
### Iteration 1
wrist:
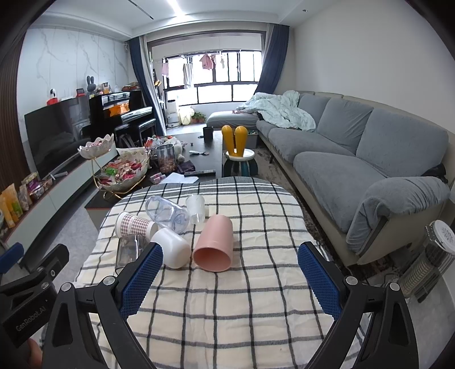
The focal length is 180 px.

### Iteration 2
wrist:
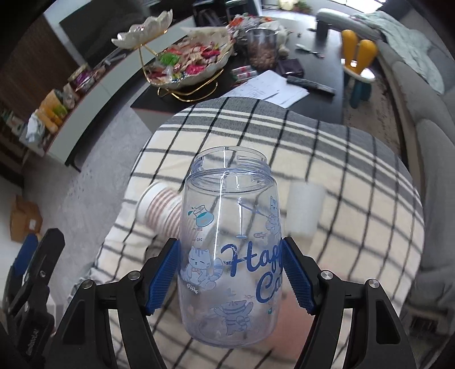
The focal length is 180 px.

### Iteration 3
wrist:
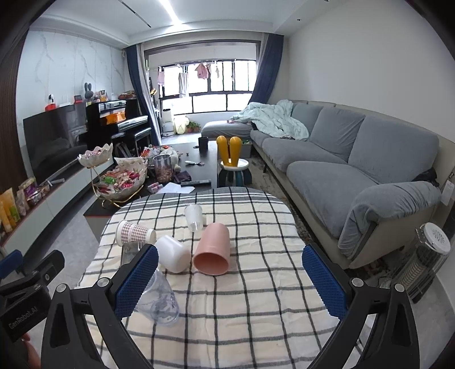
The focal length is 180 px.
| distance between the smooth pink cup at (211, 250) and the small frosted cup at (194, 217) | 15.7 cm |
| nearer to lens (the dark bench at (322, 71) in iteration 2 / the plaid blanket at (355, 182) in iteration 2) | The plaid blanket |
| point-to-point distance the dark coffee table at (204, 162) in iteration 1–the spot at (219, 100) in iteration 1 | 400.2 cm |
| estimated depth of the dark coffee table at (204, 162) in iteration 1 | 100.1 cm |
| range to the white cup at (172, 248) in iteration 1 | 30.1 cm |
